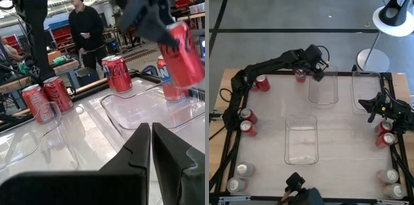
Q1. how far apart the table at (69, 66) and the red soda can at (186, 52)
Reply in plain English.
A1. Approximately 88.0 inches.

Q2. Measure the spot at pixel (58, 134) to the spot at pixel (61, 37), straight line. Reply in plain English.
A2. Approximately 156.9 inches.

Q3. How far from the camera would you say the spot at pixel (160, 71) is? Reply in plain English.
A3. 18.2 inches, roughly.

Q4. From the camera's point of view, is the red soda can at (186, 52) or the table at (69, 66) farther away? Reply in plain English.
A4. The table is the more distant one.

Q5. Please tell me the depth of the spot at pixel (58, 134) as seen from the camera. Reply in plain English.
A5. Maybe 21.7 inches.

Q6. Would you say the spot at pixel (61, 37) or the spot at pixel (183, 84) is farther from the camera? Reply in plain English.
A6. The spot at pixel (61, 37) is deeper.

